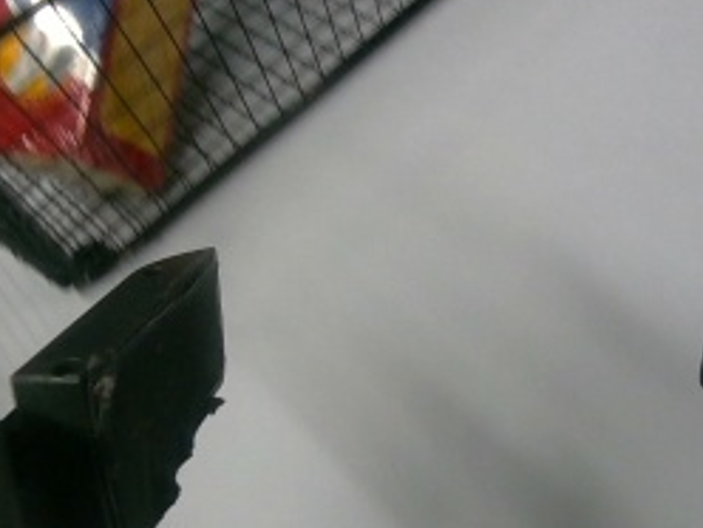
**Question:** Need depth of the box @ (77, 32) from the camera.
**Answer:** 8.4 in.

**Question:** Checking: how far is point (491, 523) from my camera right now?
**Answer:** 7.1 in.

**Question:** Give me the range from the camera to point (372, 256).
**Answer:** 9.3 in.

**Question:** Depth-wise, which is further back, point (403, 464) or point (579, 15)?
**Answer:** Point (579, 15).

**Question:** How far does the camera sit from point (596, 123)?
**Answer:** 9.6 in.

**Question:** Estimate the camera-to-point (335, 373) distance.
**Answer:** 8.4 in.

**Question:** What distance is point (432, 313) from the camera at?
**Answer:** 8.6 in.

